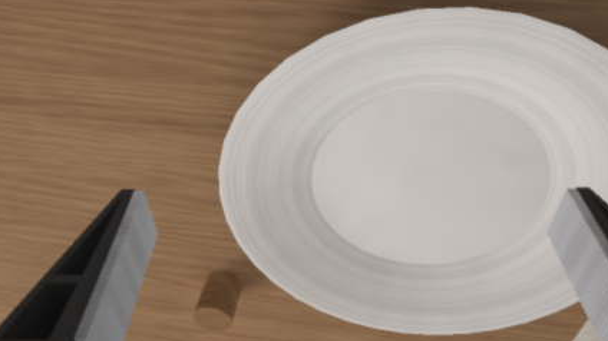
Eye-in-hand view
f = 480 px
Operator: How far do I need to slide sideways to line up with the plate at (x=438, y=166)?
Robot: Right by 5.2 cm
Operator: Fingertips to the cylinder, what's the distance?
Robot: 21.1 cm
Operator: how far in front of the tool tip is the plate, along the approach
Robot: 9.5 cm
